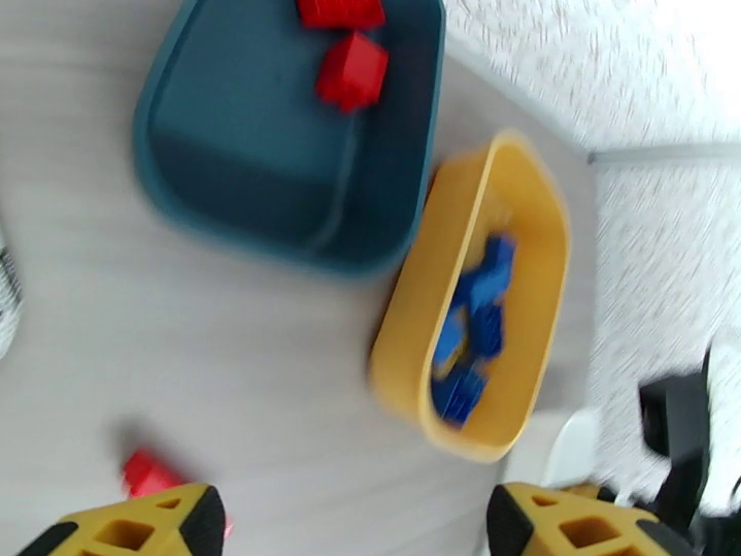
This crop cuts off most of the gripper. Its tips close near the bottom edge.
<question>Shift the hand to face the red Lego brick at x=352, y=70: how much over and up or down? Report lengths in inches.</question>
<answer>0.3 in to the right and 4.2 in up.</answer>
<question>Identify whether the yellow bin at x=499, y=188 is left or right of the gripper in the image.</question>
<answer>It's right for the yellow bin.</answer>
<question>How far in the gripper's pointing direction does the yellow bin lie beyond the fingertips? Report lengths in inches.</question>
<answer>Around 12.6 in forward.</answer>
